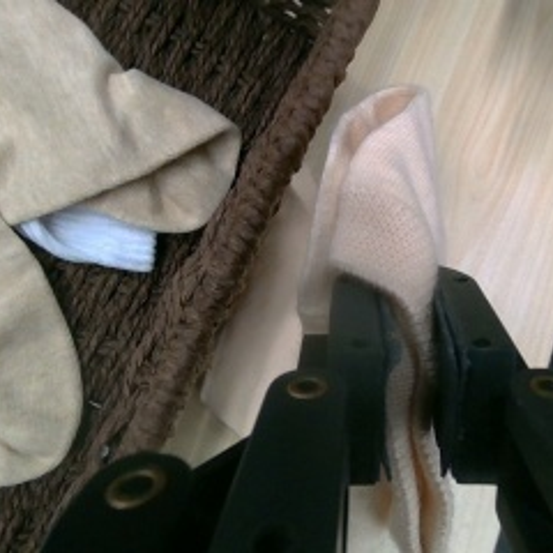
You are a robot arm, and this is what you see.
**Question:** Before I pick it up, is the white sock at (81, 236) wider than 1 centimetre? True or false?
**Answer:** True

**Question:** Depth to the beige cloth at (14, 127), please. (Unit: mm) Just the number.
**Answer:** 180

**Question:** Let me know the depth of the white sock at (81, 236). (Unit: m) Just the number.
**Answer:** 0.188

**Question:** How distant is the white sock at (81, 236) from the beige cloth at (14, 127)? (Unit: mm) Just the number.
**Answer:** 44

